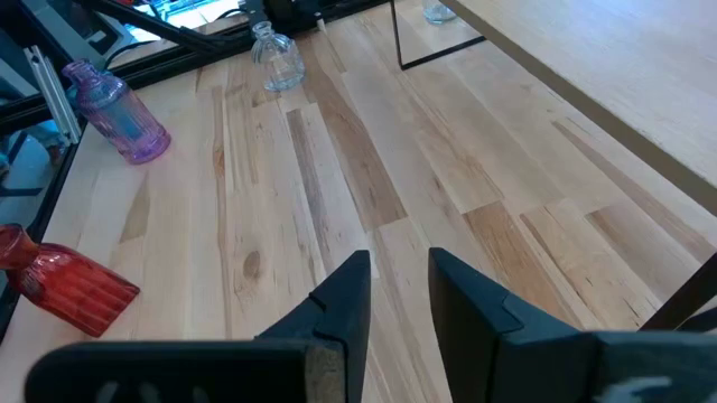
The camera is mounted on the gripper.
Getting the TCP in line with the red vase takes 25.7 centimetres to the left and 11.1 centimetres down.
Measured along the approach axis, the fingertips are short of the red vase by 15.7 centimetres.
